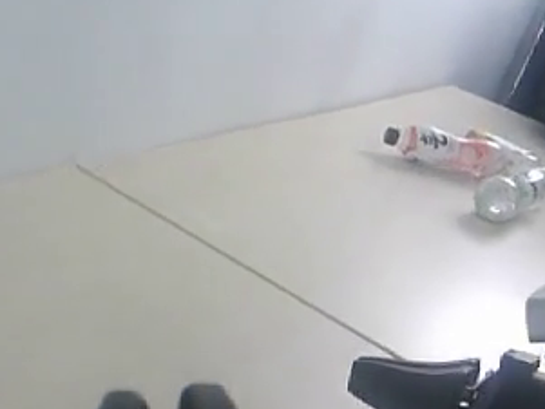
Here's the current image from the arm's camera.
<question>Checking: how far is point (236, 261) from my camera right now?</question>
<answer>1068 mm</answer>
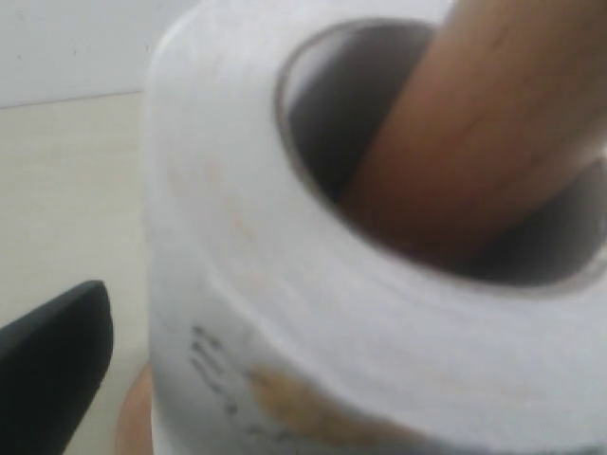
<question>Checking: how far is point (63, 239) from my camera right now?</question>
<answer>321 mm</answer>
